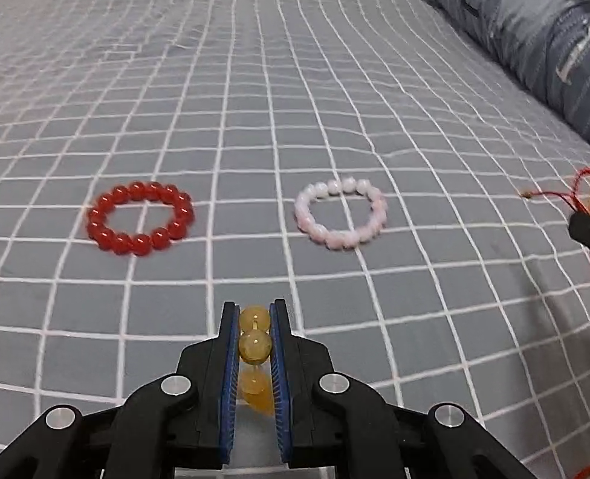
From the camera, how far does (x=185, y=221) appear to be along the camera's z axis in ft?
0.805

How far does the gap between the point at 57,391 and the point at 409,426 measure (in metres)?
0.180

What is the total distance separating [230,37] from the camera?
554 mm

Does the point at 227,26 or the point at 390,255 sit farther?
the point at 227,26

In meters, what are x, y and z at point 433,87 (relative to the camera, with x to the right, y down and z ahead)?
(0.217, -0.227, 0.508)

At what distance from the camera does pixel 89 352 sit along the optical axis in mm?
177

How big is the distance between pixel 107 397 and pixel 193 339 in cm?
5.8

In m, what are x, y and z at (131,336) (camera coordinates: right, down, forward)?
(-0.090, 0.055, 0.189)

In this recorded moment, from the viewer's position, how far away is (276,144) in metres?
0.336

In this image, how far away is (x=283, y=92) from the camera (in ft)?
1.393

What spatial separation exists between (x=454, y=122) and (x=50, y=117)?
1.607 feet

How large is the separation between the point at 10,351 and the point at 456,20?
3.447 feet

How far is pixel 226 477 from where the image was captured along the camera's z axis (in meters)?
0.149

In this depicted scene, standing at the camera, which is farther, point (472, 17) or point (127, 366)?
point (472, 17)

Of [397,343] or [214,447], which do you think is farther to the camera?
[397,343]

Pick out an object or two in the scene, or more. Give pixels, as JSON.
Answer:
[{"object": "yellow bead bracelet", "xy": [255, 344]}, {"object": "red bead bracelet", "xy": [140, 218]}, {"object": "pink bead bracelet", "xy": [341, 214]}]

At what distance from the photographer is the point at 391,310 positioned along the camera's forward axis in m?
0.225

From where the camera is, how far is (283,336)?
9.5 cm
